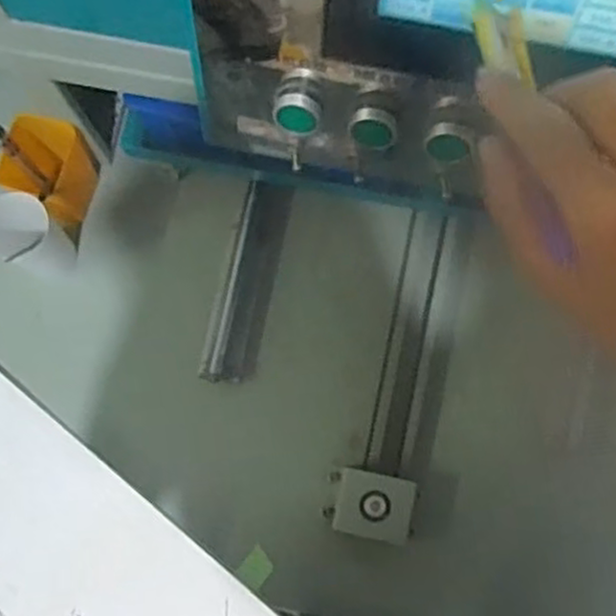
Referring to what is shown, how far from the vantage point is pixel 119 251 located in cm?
75.1

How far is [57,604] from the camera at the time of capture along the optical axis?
192 mm

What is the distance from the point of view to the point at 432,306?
0.737 metres

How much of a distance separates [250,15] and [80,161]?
1.365 ft

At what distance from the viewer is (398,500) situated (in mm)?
659

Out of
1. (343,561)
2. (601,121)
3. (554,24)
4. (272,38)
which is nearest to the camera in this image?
(601,121)

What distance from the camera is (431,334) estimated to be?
0.734 metres

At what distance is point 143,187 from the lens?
2.514 ft

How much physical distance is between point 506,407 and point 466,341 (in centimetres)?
7.7

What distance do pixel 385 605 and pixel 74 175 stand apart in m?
0.525

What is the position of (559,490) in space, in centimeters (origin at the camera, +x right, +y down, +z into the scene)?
(24.4, 17.8, 70.7)

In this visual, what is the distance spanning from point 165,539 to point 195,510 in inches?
19.71

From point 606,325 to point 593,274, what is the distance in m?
0.022

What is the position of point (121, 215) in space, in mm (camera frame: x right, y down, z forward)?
(-194, -95, 756)

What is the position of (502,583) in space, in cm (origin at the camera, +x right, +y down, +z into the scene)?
(18.8, 26.6, 69.3)

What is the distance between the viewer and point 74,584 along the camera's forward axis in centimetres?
19.4

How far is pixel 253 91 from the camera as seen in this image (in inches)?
17.08

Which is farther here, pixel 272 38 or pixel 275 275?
pixel 275 275

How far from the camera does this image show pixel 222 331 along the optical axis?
0.724m

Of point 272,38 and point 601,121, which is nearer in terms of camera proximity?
point 601,121

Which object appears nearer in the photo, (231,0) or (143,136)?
(231,0)

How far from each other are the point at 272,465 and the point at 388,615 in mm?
181

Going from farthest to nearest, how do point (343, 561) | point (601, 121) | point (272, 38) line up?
point (343, 561)
point (272, 38)
point (601, 121)
